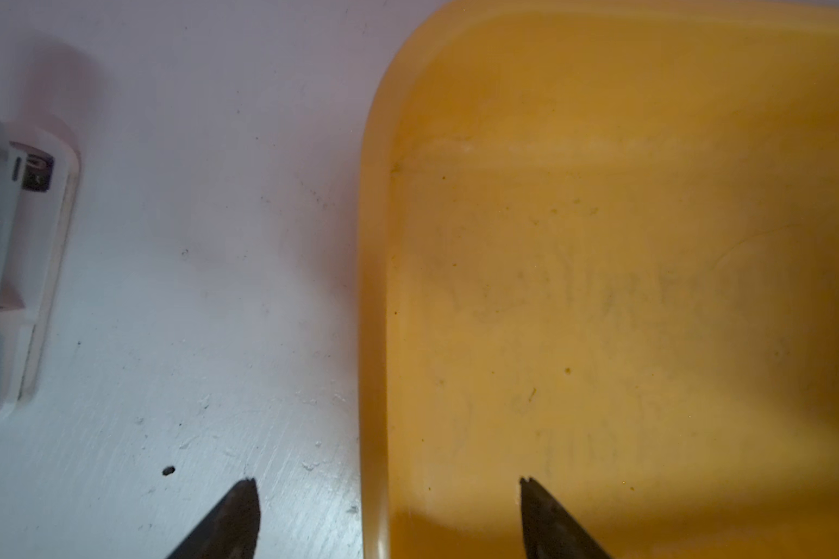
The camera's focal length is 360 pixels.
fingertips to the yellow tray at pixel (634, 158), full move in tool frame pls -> Right by 12.7 cm, up by 6.3 cm, forward by 13.1 cm
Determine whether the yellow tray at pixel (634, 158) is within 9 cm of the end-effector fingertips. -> No
